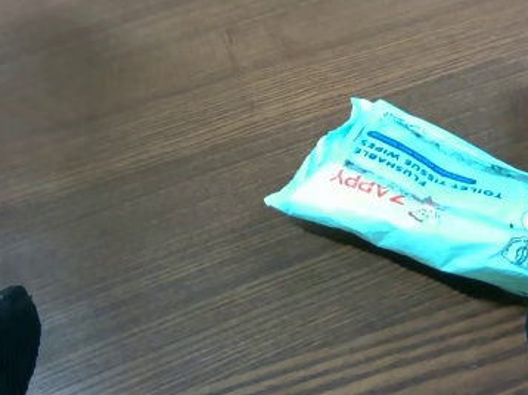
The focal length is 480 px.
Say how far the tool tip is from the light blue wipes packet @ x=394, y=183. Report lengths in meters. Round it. 0.11m
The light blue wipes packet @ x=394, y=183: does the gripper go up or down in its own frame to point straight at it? down
